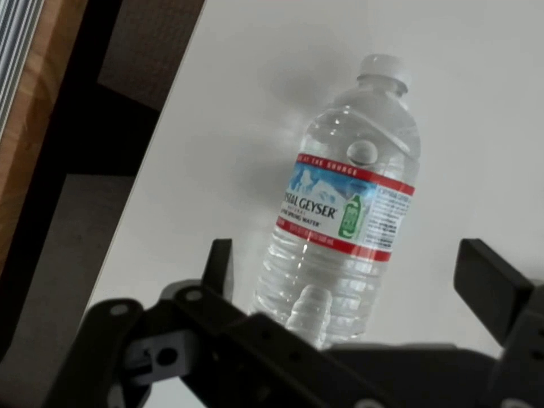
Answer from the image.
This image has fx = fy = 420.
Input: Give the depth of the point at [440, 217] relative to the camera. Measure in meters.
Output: 0.255
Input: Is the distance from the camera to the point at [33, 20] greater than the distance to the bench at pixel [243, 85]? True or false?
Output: true
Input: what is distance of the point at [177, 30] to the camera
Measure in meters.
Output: 1.115
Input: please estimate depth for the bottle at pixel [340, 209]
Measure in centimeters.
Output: 20.2
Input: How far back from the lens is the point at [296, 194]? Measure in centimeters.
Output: 21.6
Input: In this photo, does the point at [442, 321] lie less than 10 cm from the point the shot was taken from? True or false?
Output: false
